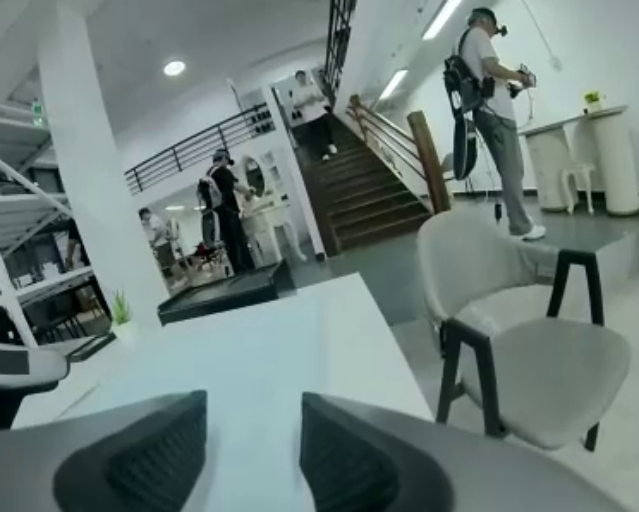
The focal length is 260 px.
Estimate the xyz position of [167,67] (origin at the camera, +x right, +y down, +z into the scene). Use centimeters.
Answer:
(-374.2, -518.1, 527.7)

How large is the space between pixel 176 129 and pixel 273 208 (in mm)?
5907

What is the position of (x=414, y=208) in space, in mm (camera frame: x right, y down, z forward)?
(1303, -637, 3547)

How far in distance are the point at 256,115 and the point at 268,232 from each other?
5803 millimetres

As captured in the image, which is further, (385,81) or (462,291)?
(385,81)

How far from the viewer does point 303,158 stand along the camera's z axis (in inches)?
115.72

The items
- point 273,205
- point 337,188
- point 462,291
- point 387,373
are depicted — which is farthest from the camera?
point 337,188

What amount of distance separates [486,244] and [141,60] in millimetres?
8000

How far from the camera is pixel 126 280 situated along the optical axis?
3.433 ft

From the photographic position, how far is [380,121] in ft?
13.732

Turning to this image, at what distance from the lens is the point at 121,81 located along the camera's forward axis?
194.16 inches

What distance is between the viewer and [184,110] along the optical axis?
21.435ft

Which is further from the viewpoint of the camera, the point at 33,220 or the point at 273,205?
the point at 273,205

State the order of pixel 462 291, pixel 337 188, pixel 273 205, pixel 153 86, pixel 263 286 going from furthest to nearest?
pixel 153 86 > pixel 337 188 > pixel 273 205 > pixel 462 291 > pixel 263 286

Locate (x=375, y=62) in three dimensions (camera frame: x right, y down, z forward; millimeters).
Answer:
(1112, -3323, 4042)

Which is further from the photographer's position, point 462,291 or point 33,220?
point 33,220

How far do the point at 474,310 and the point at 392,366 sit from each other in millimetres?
673

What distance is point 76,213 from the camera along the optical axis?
2.997ft

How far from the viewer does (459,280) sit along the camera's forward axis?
76.3 cm

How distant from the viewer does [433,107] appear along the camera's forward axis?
444.3 cm

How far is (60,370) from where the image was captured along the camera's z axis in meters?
0.131

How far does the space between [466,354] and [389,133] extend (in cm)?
410.0

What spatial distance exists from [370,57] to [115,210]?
4.516 metres
